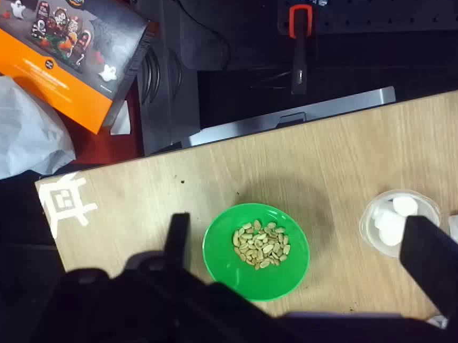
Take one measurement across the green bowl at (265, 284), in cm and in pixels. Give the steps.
Real size ≈ 16.0 cm
Edges: (211, 223), (303, 278)
Apparent size = √((303 − 211)² + (278 − 223)²) = 107 px
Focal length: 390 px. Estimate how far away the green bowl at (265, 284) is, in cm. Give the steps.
Distance from the camera = focal length × real size / apparent size = 390 × 16.0 / 107 = 58.3 cm
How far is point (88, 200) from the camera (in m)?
0.70
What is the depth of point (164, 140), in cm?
104.8
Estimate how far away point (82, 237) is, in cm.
72.1
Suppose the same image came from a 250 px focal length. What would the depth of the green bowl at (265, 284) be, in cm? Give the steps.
Distance from the camera = focal length × real size / apparent size = 250 × 16.0 / 107 = 37.4 cm
